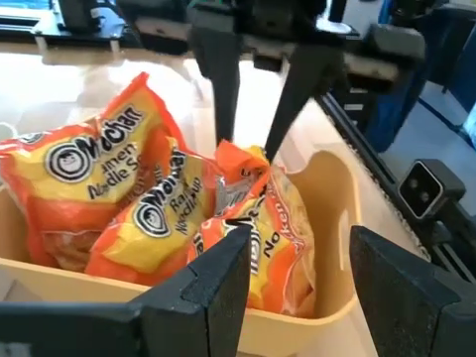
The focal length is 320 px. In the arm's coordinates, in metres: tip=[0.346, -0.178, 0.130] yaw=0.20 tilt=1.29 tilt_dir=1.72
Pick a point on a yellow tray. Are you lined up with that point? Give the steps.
Yellow tray: pixel (331, 198)
Going straight down, the gripper lands at: (274, 321)
Gap right in the image ≈ 0.045 m
Gap up in the image ≈ 0.105 m
Image right, in the arm's axes = (cos(yaw), sin(yaw)) = (cos(0.20), sin(0.20)) = (0.980, 0.199)
Image up, in the arm's axes = (-sin(yaw), cos(yaw)) = (-0.199, 0.980)
Move = gap right × image right + gap up × image up = 0.045 × (0.980, 0.199) + 0.105 × (-0.199, 0.980) = (0.023, 0.112) m
Target = tip + move = (0.346, -0.178) + (0.023, 0.112) = (0.369, -0.066) m
Length of the move = √(0.023² + 0.112²) = 0.114 m
Lined up (within 0.02 m)? 0.114 ≥ 0.02, so no
